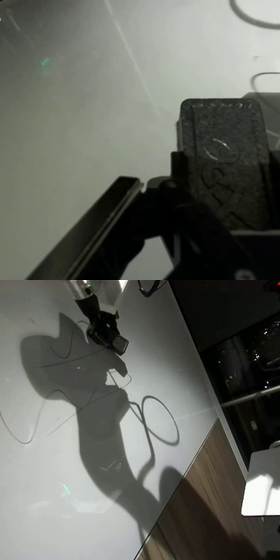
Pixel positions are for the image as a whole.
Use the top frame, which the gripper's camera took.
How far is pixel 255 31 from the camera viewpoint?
14.32 inches

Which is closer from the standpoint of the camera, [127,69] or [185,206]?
[185,206]

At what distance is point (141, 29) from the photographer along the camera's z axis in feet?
1.478

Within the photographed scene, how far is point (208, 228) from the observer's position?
0.087 m

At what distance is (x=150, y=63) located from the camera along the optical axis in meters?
0.416

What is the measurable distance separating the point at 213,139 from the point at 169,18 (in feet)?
1.089

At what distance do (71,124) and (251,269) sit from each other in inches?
14.98

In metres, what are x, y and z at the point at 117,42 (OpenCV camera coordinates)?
(-0.035, -0.154, 0.459)

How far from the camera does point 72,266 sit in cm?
8.2

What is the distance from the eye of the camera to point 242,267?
68mm

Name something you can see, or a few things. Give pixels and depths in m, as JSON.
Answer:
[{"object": "eraser", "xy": [227, 133], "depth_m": 0.163}]

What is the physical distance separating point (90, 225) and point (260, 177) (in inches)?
3.66

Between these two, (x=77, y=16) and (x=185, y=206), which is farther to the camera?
(x=77, y=16)

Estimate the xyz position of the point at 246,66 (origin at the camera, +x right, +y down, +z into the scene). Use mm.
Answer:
(136, -95, 352)

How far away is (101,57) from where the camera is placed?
45.7cm

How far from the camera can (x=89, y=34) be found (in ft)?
1.605

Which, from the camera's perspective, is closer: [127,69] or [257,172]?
[257,172]

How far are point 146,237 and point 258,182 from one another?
0.066 metres
